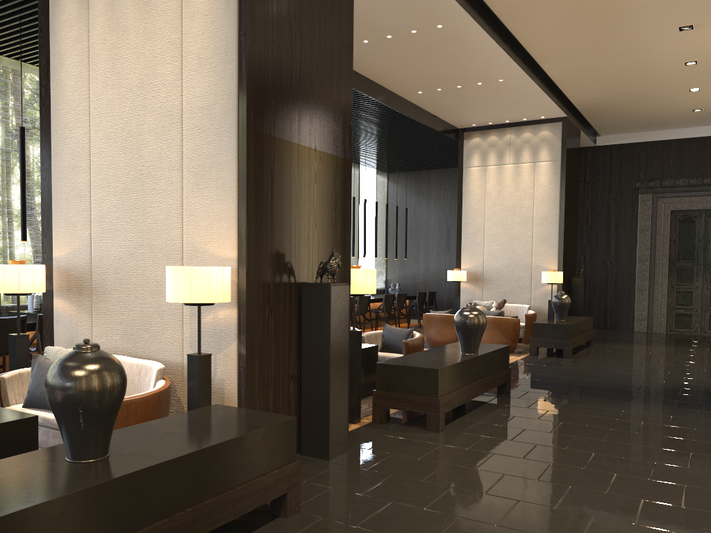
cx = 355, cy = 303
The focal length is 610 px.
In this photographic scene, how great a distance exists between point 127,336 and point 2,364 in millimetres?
2761

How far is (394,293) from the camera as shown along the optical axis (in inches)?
505

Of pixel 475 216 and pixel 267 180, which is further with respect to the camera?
pixel 475 216

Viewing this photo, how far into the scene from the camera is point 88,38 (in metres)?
4.54

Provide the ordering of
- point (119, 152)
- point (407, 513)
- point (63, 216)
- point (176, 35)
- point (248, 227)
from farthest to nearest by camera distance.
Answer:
point (63, 216) > point (119, 152) > point (176, 35) > point (248, 227) > point (407, 513)

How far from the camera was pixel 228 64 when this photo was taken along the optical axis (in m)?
3.86

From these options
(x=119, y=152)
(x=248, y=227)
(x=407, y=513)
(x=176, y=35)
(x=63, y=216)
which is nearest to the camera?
(x=407, y=513)

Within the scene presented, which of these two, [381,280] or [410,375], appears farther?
[381,280]

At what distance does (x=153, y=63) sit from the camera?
13.8 ft

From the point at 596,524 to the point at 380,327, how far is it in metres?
10.9

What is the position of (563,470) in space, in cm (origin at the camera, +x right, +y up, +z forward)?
(137, -111, 406)

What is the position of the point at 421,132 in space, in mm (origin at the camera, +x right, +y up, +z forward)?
(1253, 3247, 11737)

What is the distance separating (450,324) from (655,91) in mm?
5309

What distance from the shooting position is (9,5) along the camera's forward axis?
6.19 m

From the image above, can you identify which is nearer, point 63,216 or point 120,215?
point 120,215

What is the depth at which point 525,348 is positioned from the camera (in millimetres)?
10558

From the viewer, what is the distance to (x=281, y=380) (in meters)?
4.18

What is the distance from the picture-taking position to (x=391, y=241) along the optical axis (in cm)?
1667

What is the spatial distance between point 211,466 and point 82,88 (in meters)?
3.28

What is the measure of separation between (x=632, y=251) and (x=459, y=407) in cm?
953

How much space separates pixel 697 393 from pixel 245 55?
5853 mm

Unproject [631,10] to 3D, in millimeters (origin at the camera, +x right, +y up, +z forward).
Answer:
(3244, 3436, 7225)

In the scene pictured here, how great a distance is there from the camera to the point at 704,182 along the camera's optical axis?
503 inches
